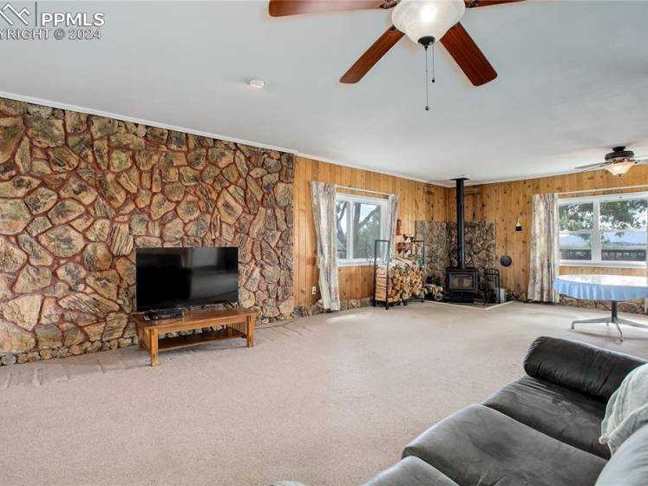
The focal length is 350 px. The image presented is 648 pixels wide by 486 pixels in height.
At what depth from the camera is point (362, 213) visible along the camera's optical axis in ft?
21.7

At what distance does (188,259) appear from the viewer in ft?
12.8

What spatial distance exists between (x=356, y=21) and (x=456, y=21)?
89 cm

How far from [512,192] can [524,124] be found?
3777 mm

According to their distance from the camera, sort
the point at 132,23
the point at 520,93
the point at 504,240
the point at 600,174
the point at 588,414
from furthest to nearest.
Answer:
the point at 504,240 → the point at 600,174 → the point at 520,93 → the point at 132,23 → the point at 588,414

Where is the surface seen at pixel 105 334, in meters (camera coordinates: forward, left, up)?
(3.76, 2.38, -1.00)

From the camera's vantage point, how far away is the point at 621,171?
483 centimetres

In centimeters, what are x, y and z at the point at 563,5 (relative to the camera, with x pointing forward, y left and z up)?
(203, -140, 139)

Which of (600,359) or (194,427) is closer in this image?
(600,359)

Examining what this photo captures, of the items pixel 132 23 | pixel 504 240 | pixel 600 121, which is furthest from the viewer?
pixel 504 240

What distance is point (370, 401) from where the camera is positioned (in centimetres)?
262

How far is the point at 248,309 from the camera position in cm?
410

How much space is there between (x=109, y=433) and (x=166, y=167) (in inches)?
117

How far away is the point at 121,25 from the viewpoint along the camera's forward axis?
224 cm

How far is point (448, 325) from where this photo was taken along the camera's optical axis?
5072mm

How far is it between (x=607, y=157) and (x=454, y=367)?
12.8ft

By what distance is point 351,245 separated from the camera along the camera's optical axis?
21.0 feet

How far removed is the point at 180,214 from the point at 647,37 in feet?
14.8

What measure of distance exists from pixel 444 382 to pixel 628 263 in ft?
17.6

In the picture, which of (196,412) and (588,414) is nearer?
(588,414)

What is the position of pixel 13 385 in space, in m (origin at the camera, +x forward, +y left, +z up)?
(2.82, 2.54, -1.17)

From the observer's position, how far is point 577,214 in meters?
6.71

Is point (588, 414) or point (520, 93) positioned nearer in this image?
point (588, 414)
